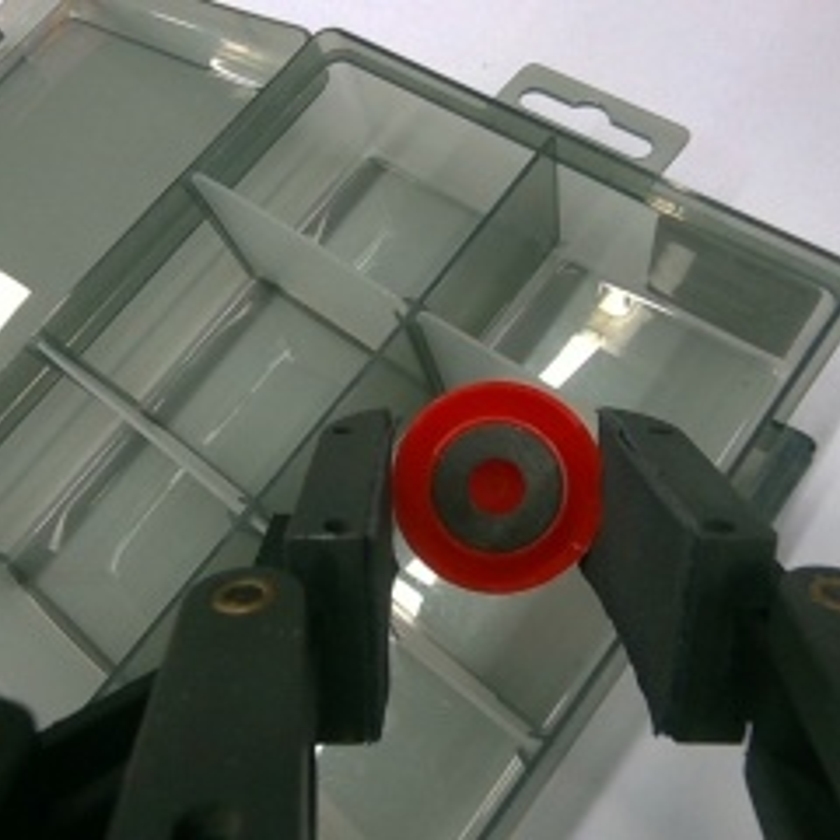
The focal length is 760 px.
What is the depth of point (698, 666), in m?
0.073
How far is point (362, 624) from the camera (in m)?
0.072
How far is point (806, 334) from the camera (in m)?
0.136
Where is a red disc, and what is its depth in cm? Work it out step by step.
Position in the image: (512, 404)
Opposite edges: (497, 383), (497, 593)
Size in the image = 593 - 383 = 210 px
True size ≈ 2.5 cm
Distance = focal length × true size / size in the image = 760 × 2.5 / 210 = 9.0 cm
